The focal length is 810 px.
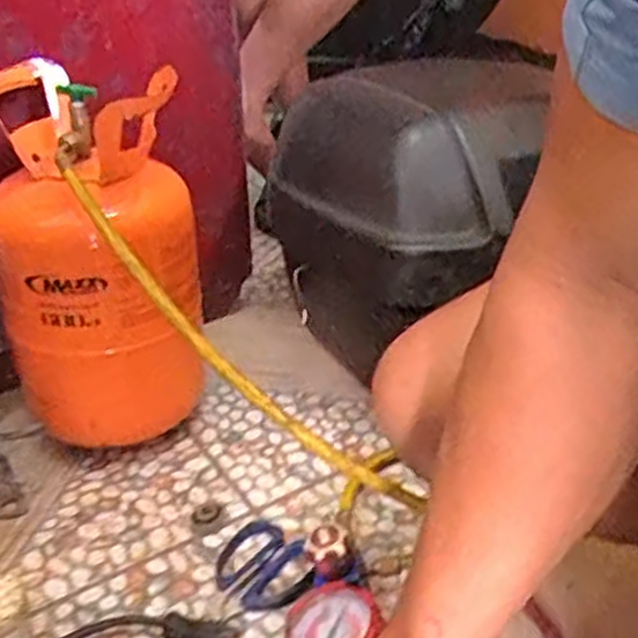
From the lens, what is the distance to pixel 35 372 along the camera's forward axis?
729 millimetres

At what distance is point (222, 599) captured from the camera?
2.134 feet

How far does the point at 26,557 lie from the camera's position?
69.2cm

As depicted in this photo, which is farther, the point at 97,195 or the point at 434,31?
the point at 434,31

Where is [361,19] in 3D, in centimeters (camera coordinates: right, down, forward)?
(6.8, -48.1, 130.3)

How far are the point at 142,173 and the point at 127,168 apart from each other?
2.0 cm

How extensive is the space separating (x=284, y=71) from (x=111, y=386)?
0.634 meters

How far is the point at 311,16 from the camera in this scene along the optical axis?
113.3cm

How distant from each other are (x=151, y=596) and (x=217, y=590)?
2.11 inches

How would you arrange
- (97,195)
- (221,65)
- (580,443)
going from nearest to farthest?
1. (580,443)
2. (97,195)
3. (221,65)

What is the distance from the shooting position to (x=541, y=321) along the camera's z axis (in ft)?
1.229

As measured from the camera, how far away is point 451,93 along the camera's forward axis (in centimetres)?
101.0

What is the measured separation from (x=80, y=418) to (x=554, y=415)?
0.499m

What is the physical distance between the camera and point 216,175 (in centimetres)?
96.8

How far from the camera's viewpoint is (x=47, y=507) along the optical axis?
29.40 inches

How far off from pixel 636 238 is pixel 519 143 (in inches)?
16.75

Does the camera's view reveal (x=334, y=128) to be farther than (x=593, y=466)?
Yes

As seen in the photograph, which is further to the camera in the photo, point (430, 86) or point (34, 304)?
point (430, 86)

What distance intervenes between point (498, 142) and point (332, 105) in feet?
0.759

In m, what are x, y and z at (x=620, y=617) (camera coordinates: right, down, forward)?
(0.229, 0.228, 0.628)

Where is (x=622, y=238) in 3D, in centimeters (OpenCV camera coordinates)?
(13.0, -3.5, 35.2)

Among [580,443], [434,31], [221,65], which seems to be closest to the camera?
[580,443]

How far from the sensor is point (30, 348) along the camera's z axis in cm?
71.5
